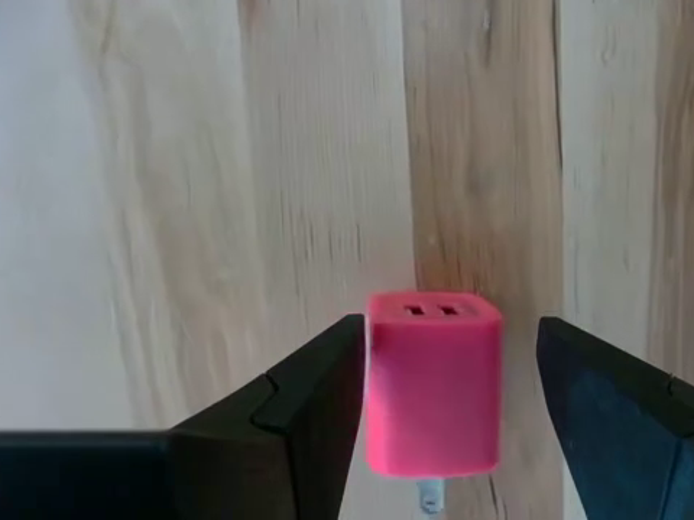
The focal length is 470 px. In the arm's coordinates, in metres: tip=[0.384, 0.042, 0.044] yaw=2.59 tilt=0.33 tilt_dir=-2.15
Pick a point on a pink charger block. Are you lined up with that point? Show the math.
Pink charger block: at (433, 383)
Spot straight below the gripper: (452, 345)
Gap right in the image ≈ -0.004 m
Gap up in the image ≈ -0.008 m
Image right, in the arm's axes = (cos(yaw), sin(yaw)) = (cos(2.59), sin(2.59)) = (-0.852, 0.524)
Image up, in the arm's axes = (-sin(yaw), cos(yaw)) = (-0.524, -0.852)
Move = gap right * image right + gap up * image up = -0.004 * (-0.852, 0.524) + (-0.008) * (-0.524, -0.852) = (0.008, 0.005) m
New position = tip + move = (0.384, 0.042) + (0.008, 0.005) = (0.392, 0.047) m
Length of the move = sqrt(0.008^2 + 0.005^2) = 0.009 m
Lined up (within 0.02 m)? 0.009 < 0.02, so yes
